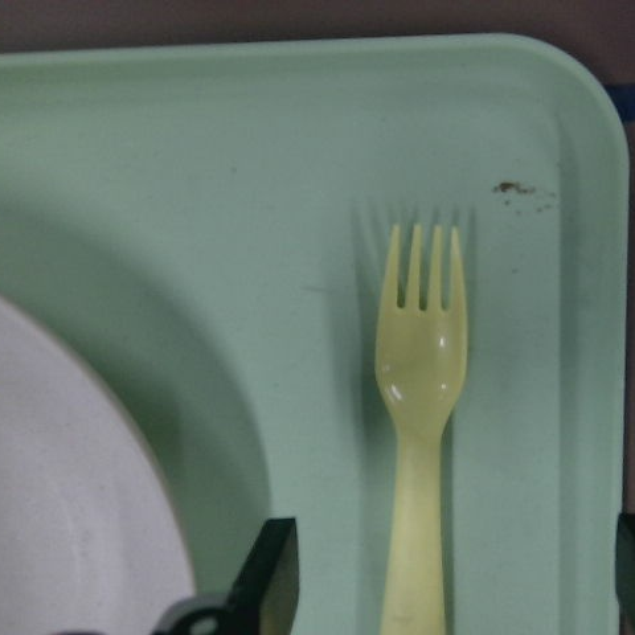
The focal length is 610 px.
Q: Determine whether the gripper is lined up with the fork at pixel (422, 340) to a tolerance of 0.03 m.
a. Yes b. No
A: b
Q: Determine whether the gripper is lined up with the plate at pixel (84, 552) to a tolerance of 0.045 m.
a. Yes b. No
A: b
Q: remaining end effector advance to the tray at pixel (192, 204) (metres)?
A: 0.015 m
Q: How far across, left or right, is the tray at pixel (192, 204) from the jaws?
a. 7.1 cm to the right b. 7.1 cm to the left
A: b
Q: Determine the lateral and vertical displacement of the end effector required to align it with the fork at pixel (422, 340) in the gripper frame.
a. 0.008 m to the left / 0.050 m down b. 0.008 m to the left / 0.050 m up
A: b
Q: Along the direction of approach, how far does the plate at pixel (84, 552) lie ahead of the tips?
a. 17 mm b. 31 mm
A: a
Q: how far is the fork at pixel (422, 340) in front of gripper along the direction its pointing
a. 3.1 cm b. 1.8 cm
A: b
